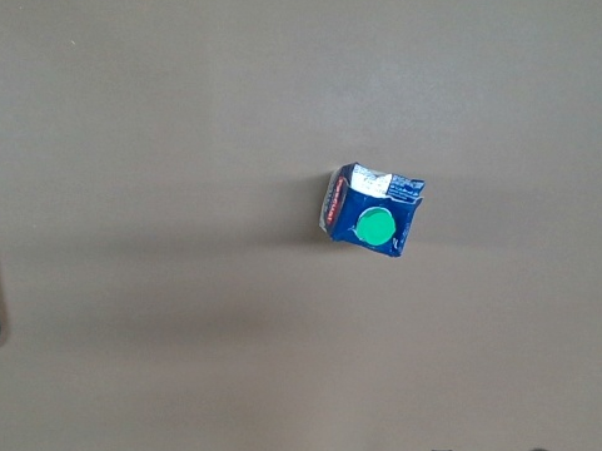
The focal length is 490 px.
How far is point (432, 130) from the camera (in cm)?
59.2
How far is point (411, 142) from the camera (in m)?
0.594
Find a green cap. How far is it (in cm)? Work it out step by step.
Pixel: (376, 226)
Edge pixels: (356, 226), (394, 226)
Size in the image = 394 - 356 = 38 px
True size ~ 3.4 cm
Depth = focal length * true size / size in the image = 490 * 3.4 / 38 = 43.8 cm
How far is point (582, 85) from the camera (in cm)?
58.3
